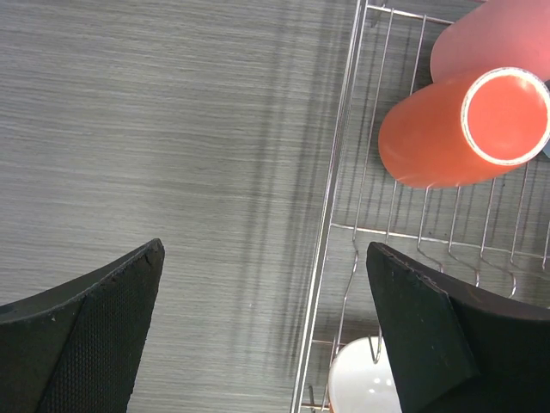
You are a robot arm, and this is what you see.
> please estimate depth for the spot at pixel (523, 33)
0.203 m
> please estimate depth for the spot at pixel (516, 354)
0.062 m
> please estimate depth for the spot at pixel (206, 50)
0.309 m
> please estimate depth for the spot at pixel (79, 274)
0.317 m
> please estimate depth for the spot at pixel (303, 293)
0.327 m
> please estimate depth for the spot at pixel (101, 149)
0.311 m
